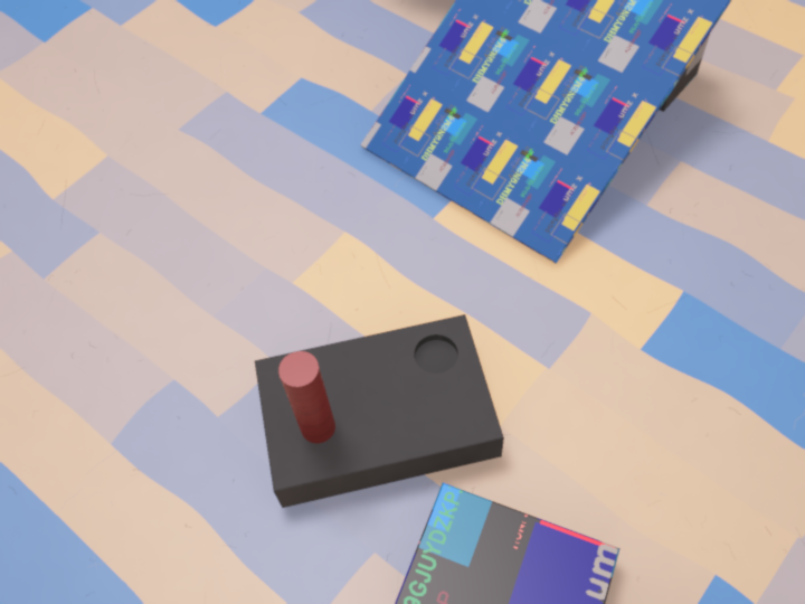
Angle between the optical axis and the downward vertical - 32°
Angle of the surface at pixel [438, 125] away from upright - 64°
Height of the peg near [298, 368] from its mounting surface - 5.7 cm
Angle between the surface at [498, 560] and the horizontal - 0°
